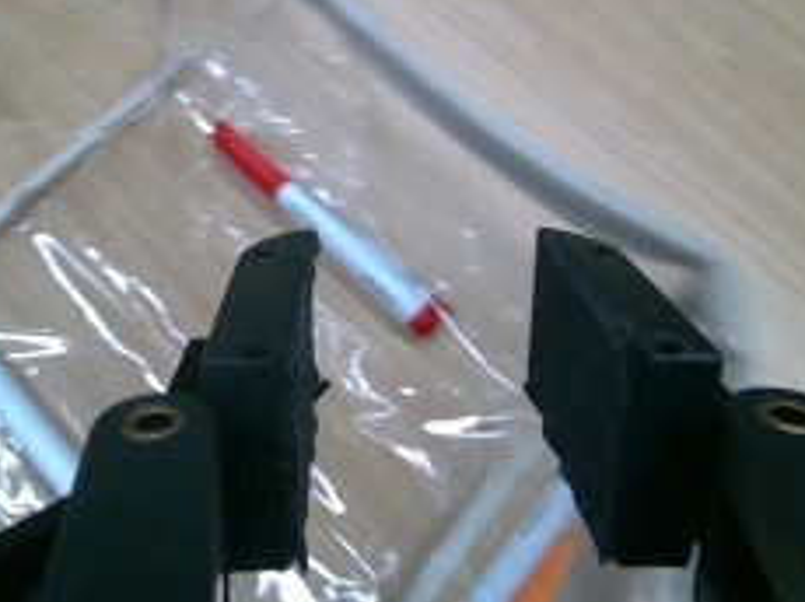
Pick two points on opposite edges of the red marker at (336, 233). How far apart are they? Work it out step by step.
Real size ~ 13.6 cm
Edges: (220, 123), (436, 328)
Size in pixels = sqrt((436 - 220)**2 + (328 - 123)**2) = 298 px
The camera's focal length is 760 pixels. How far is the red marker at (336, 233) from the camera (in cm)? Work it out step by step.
Depth = focal length * real size / size in pixels = 760 * 13.6 / 298 = 34.7 cm
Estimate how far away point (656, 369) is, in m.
0.071
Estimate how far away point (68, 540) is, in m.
0.054
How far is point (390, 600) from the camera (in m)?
0.288
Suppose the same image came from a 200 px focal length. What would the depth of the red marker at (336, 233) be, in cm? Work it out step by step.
Depth = focal length * real size / size in pixels = 200 * 13.6 / 298 = 9.1 cm
